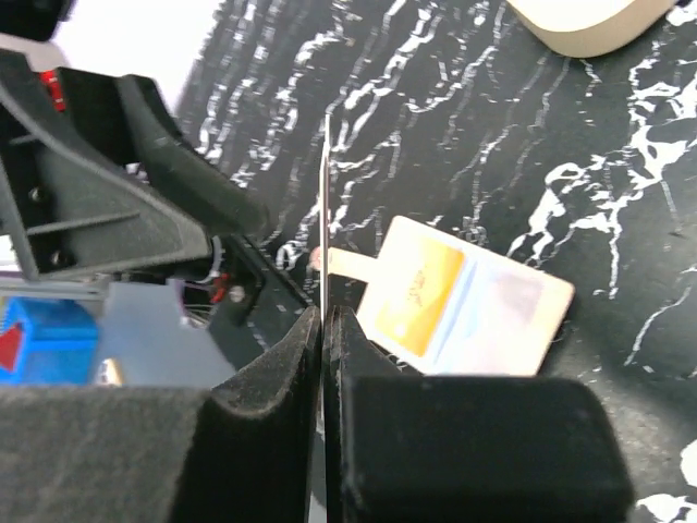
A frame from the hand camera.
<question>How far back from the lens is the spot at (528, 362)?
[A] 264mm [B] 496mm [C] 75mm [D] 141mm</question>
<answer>A</answer>
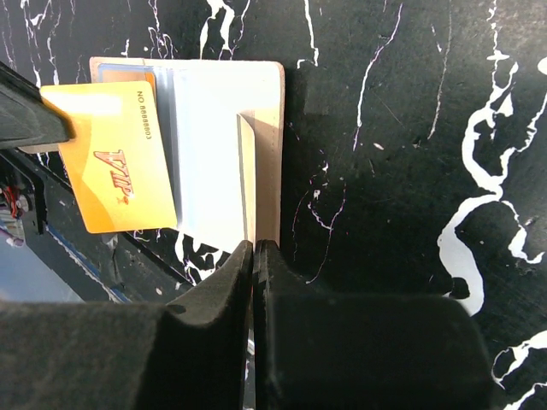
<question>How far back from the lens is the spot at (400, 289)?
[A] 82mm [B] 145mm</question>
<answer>B</answer>
